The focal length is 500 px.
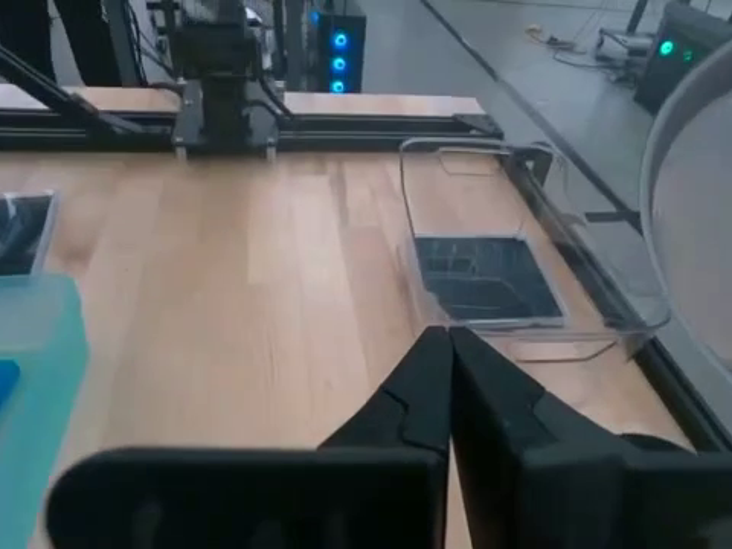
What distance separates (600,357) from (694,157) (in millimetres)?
333

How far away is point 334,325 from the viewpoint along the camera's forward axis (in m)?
0.435

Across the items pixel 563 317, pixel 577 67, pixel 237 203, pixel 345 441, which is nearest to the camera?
pixel 345 441

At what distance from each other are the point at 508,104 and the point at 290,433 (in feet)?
9.811

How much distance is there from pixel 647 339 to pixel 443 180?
30.8 centimetres

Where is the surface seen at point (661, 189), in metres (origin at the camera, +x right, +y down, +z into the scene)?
(0.097, -0.028, 0.155)

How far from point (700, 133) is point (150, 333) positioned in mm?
401

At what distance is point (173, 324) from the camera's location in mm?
424

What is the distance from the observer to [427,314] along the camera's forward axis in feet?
1.482

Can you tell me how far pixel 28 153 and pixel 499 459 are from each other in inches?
27.12

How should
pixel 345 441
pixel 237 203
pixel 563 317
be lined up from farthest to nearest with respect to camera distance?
pixel 237 203, pixel 563 317, pixel 345 441

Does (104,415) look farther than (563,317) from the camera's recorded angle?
No

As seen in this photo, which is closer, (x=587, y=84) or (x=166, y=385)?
(x=166, y=385)

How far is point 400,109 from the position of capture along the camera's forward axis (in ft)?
2.526

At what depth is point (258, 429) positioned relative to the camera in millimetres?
357

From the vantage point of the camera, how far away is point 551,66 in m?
3.544

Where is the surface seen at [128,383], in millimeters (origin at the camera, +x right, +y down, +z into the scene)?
(-175, 81, 379)

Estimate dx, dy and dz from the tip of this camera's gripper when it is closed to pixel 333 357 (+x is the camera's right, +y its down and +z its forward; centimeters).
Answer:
(-4.4, 5.0, 30.1)

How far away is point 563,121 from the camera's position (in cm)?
285.0

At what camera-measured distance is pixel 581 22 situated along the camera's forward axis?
4.060m

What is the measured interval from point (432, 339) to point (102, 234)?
1.612 feet

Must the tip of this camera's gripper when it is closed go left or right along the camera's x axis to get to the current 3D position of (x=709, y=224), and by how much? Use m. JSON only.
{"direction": "right", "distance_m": 0.082}

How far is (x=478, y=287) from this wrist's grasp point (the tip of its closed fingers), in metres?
0.387

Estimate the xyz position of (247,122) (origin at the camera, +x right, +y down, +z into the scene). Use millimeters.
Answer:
(-146, -189, 626)

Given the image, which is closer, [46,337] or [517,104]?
[46,337]

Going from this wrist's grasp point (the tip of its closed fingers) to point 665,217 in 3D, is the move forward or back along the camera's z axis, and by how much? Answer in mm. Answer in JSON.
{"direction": "forward", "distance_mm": 48}

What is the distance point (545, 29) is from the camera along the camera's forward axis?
4085 millimetres
